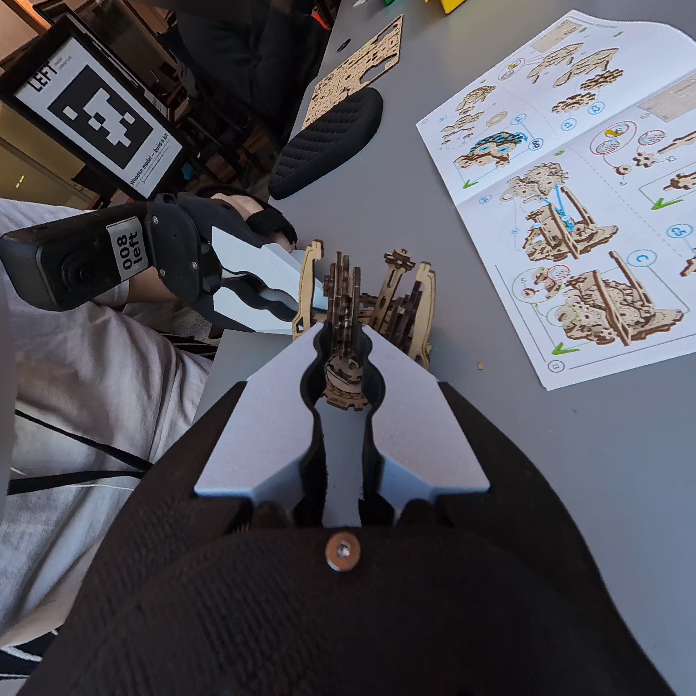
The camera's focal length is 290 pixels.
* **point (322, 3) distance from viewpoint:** 90 cm.
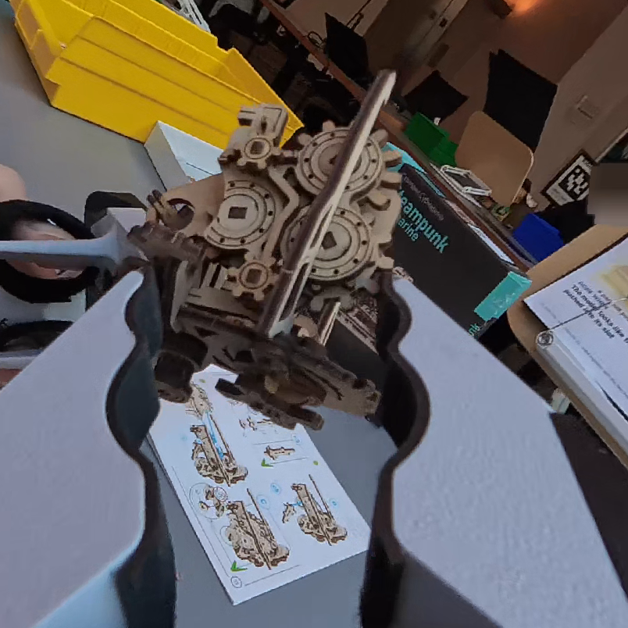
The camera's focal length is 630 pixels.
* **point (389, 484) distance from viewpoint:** 8 cm.
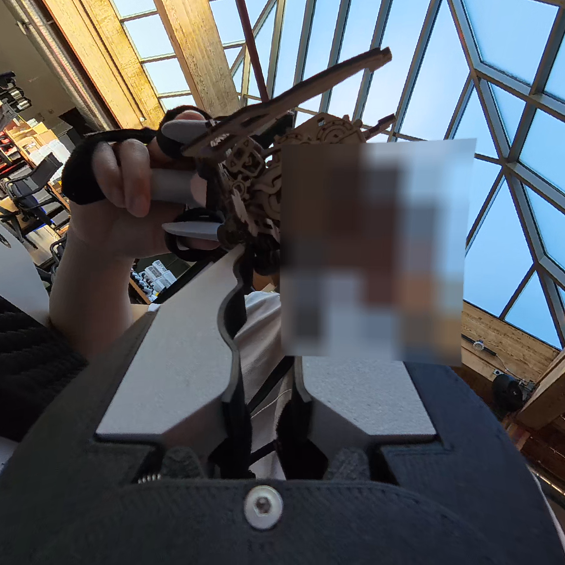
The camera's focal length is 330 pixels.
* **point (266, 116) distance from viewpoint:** 12 cm.
